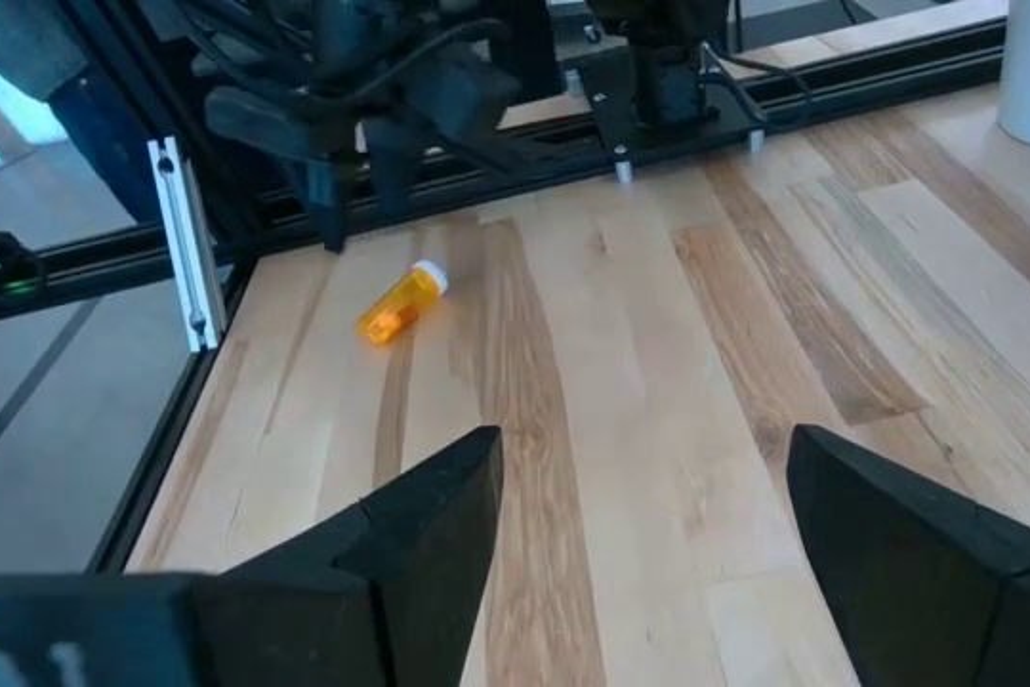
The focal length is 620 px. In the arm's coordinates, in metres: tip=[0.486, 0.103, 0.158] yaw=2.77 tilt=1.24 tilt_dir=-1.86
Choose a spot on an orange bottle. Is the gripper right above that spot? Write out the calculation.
Orange bottle: pixel (405, 302)
Where the gripper would land: below the picture
Offset right in the picture ≈ -0.165 m
Offset up in the picture ≈ 0.259 m
Picture right, in the arm's axes = (cos(yaw), sin(yaw)) = (cos(2.77), sin(2.77)) = (-0.932, 0.363)
Picture up, in the arm's axes = (-sin(yaw), cos(yaw)) = (-0.363, -0.932)
Move = offset right · picture right + offset up · picture up = -0.165 · (-0.932, 0.363) + 0.259 · (-0.363, -0.932) = (0.060, -0.301) m
New position = tip + move = (0.486, 0.103) + (0.060, -0.301) = (0.546, -0.198) m
Distance to move = √(0.060² + (-0.301)²) = 0.307 m
Lined up (within 0.02 m)? 0.307 ≥ 0.02, so no
